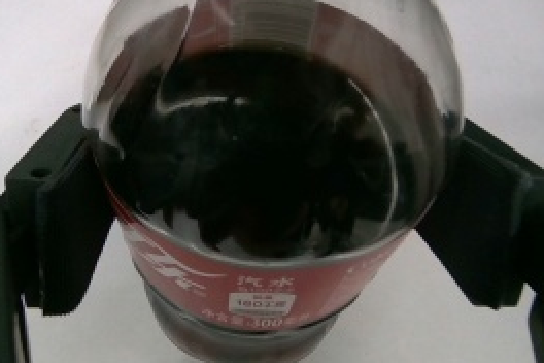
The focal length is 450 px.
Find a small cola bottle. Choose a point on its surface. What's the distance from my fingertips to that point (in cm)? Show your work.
Where the fingertips would meet: at (265, 149), depth ≈ 11.2 cm
Small cola bottle: at (270, 114), depth ≈ 6.6 cm
Ahead = object depth − fingertip depth = 6.6 − 11.2 = -4.6 cm
Right of the fingertips ≈ -0.4 cm
Down from the fingertips ≈ -0.8 cm
Total distance = √(ahead² + right² + down²) = √((-4.6)² + (-0.4)² + (-0.8)²) = 4.7 cm
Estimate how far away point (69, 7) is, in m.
0.302
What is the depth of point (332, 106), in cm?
6.6
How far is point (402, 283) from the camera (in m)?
0.195
